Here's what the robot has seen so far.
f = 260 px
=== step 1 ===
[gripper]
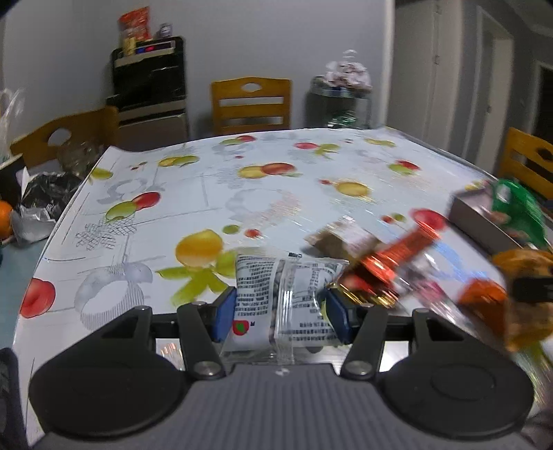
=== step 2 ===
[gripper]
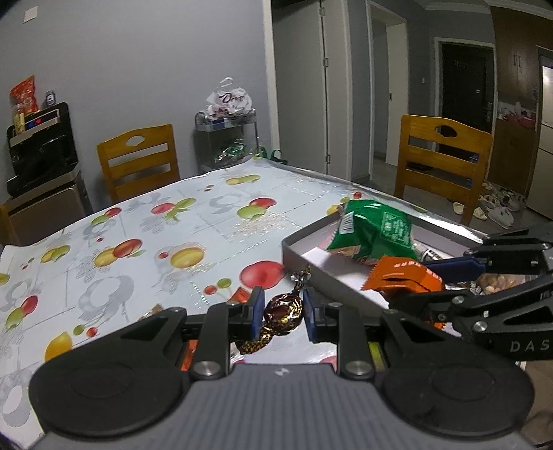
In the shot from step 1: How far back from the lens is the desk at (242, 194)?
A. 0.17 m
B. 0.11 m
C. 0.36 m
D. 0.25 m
C
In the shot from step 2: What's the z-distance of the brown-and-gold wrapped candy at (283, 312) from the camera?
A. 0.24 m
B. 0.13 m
B
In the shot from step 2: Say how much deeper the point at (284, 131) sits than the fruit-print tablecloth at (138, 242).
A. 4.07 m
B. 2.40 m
B
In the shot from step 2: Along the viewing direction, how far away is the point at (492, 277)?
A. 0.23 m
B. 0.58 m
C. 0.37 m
A
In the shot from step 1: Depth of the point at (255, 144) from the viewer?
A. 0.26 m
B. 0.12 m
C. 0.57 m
C
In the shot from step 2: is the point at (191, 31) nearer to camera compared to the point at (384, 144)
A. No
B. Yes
B
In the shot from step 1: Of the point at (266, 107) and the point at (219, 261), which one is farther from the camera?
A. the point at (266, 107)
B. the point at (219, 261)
A
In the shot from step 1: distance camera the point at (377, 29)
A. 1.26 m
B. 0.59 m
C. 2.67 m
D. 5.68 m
A
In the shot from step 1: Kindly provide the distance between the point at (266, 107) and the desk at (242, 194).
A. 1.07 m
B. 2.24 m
A
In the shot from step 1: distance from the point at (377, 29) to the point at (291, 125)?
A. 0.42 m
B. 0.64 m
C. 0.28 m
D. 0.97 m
D
